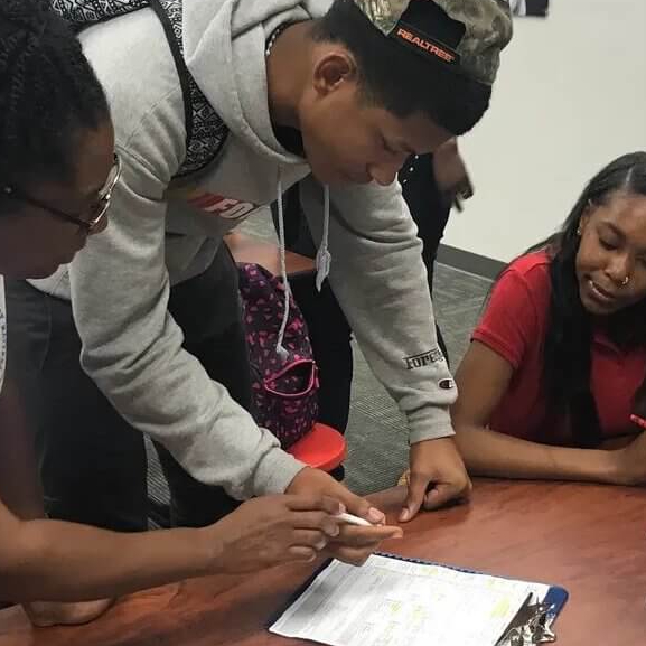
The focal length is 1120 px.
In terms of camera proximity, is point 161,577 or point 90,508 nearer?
point 161,577

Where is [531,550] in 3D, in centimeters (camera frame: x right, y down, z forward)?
(25, 27, 135)

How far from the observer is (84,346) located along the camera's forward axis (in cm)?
125

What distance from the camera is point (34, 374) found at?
4.75ft

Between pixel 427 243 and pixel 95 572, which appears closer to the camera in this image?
pixel 95 572

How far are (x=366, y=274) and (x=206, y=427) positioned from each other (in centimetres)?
42

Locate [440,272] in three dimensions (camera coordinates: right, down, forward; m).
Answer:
(0.48, -0.21, 4.59)

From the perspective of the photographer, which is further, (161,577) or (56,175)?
(161,577)

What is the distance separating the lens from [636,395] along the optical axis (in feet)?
5.83

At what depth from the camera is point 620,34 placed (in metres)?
3.66

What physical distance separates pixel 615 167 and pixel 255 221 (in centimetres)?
355

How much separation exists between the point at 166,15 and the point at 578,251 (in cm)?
81

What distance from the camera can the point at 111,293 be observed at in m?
1.20

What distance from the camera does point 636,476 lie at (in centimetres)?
150

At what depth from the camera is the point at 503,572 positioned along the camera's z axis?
50.9 inches

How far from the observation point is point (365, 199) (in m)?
1.53

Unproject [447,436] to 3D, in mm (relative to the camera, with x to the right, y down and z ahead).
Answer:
(171, 155, 1547)

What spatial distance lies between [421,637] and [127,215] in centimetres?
54

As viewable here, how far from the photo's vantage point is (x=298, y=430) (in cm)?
201

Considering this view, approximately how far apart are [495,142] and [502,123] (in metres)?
0.08

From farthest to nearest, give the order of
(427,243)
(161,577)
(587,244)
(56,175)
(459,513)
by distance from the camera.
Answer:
(427,243) > (587,244) > (459,513) > (161,577) > (56,175)

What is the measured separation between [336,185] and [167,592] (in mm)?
510

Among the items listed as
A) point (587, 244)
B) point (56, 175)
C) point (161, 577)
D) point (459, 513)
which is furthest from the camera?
point (587, 244)
